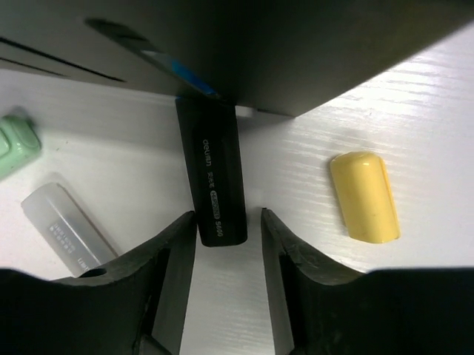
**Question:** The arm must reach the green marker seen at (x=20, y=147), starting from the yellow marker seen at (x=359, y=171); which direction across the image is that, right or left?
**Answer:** left

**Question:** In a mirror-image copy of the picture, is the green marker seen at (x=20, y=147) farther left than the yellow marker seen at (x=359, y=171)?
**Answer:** no

